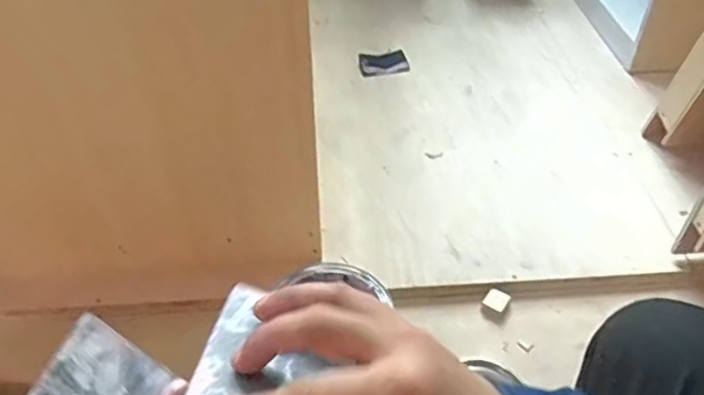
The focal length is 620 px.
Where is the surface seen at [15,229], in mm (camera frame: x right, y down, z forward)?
(-505, 48, 926)

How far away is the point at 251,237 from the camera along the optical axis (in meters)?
1.012

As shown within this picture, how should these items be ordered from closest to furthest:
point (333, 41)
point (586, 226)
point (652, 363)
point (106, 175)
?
point (652, 363), point (106, 175), point (586, 226), point (333, 41)

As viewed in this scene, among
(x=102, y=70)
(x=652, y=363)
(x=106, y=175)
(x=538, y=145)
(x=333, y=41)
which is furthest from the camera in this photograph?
(x=333, y=41)

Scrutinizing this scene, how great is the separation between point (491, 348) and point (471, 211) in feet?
0.963

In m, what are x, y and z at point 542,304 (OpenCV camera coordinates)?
(0.303, 0.170, 0.982)

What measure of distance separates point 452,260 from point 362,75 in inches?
20.96

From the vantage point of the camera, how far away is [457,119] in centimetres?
130.3

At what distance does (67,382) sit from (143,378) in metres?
0.034

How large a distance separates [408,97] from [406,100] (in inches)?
0.49

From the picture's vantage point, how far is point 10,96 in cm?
83.6

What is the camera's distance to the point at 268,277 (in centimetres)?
104.7

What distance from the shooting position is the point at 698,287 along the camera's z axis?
0.999m

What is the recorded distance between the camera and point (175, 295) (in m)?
1.048

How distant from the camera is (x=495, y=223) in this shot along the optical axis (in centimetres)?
111.6

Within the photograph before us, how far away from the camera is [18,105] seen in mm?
846

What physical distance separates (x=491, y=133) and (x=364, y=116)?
26.5 centimetres

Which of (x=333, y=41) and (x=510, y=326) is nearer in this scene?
(x=510, y=326)

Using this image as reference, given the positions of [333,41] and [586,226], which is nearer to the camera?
[586,226]

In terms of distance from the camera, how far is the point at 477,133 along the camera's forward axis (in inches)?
49.94

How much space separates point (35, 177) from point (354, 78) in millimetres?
724

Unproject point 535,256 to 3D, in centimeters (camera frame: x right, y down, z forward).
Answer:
(30.8, 10.0, 103.7)

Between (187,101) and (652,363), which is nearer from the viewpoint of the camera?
(652,363)
